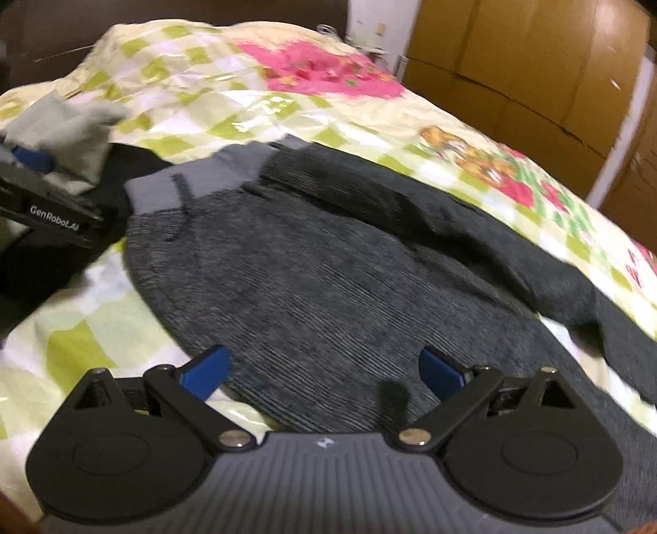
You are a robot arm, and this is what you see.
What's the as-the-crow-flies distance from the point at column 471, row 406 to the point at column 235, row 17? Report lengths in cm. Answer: 115.2
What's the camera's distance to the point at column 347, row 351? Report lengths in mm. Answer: 156
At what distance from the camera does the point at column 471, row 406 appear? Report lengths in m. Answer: 0.067
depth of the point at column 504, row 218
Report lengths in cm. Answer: 40.6
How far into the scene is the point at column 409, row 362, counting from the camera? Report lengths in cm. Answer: 16.0
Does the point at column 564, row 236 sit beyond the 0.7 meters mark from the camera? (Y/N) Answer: N
